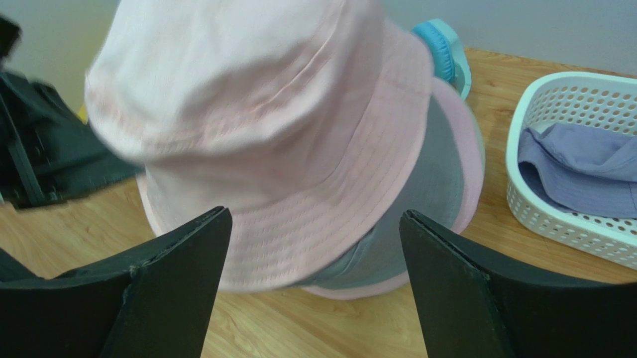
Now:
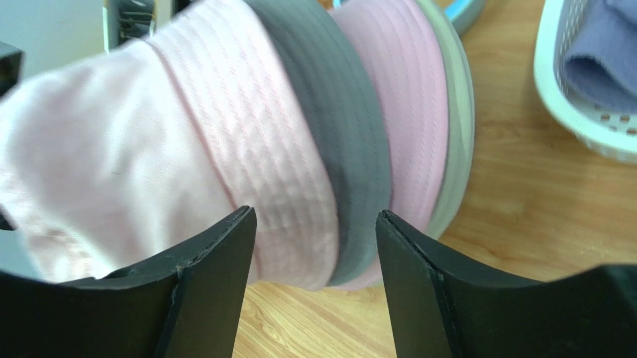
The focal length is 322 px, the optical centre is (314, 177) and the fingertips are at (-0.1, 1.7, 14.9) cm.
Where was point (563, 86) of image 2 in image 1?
[522, 176]
